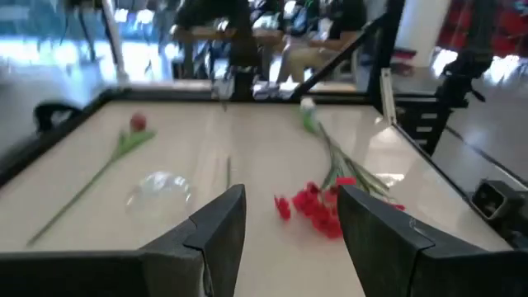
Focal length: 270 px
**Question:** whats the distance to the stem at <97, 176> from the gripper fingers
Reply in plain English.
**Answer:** Straight-line range from the fingertips to the stem at <97, 176>: 17.5 inches.

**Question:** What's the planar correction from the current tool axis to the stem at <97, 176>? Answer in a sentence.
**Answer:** The alignment correction needed for the stem at <97, 176> in the gripper's own frame is 11.5 inches to the left and 5.3 inches down.

